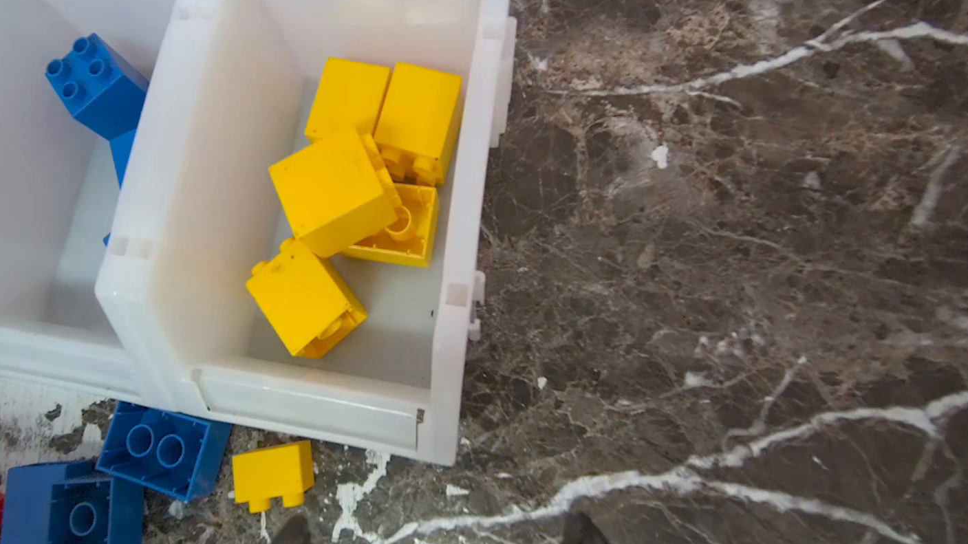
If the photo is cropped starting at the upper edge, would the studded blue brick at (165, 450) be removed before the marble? no
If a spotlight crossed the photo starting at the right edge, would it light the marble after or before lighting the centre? before
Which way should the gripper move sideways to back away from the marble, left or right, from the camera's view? left
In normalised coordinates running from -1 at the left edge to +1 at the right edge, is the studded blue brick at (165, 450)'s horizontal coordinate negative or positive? negative
